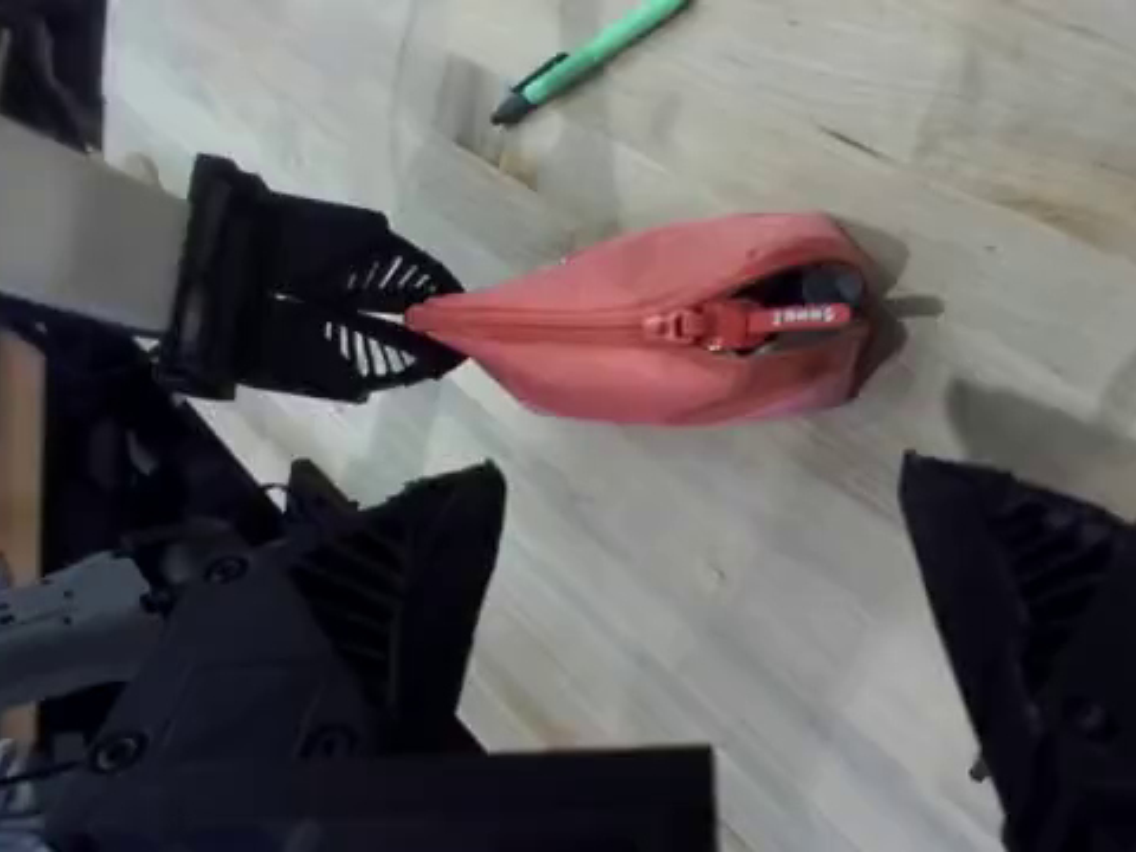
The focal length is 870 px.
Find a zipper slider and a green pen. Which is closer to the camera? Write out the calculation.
Zipper slider: pixel (732, 323), depth: about 30.9 cm
Green pen: pixel (571, 67), depth: about 43.5 cm
Comparison: 30.9 < 43.5
Closer: zipper slider
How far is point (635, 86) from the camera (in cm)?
42.2
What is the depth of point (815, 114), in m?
0.36
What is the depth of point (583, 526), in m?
0.49
